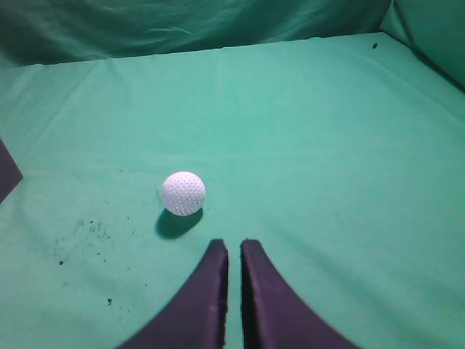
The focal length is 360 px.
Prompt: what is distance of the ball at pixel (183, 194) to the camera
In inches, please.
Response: 12.1 in

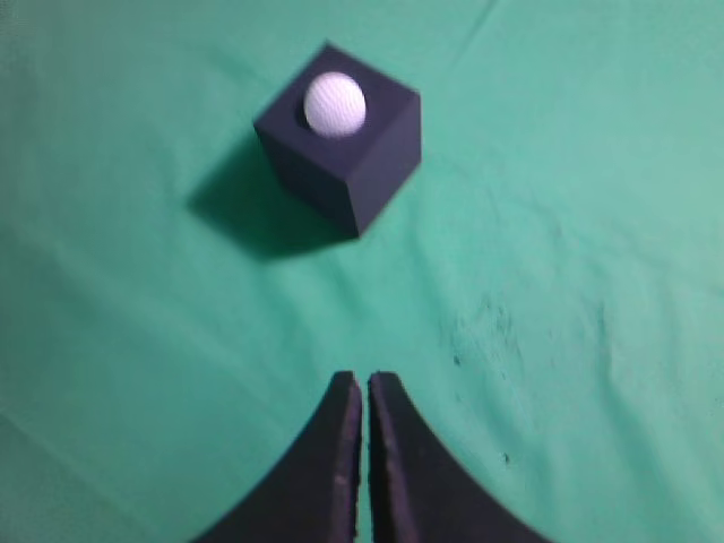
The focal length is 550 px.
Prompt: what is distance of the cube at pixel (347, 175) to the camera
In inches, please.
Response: 13.5 in

